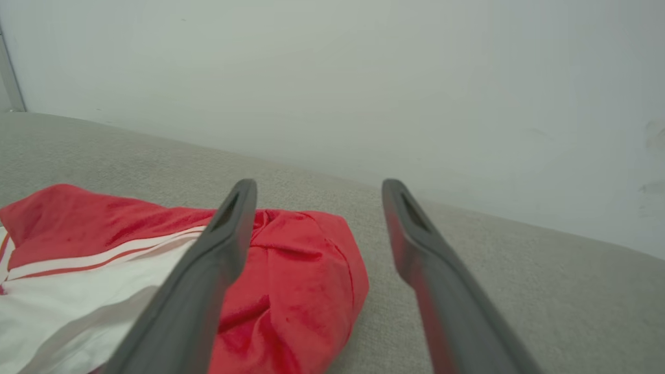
Query: Which of these is closer to the viewer: point x=309, y=330 or point x=326, y=177? Use a full sentence.
Result: In the depth comparison of point x=309, y=330 and point x=326, y=177, the closer one is point x=309, y=330.
Query: Which of these is closer to the viewer: point x=579, y=300 or point x=139, y=147? Use a full sentence.
Result: For point x=579, y=300 versus point x=139, y=147, closer to the camera is point x=579, y=300.
Query: How far into the scene is point x=600, y=264, counting from the camera? Report lengths in cm. Use a full sentence.
Result: Point x=600, y=264 has a depth from the camera of 34.5 cm.
Query: From the camera, how far is point x=140, y=21? Report lengths in cm. Use a full sentence.
Result: The z-distance from the camera to point x=140, y=21 is 58.4 cm.
Query: What's the z-distance of point x=210, y=241 from the camera? Report lengths in cm. Use a full sentence.
Result: Looking through the camera, point x=210, y=241 is about 8.1 cm away.
Query: Roughly how far is point x=326, y=177 from point x=139, y=147 in the actual scene? Report lengths in cm. Use a full sentence.
Result: The distance from point x=326, y=177 to point x=139, y=147 is 26.6 cm.
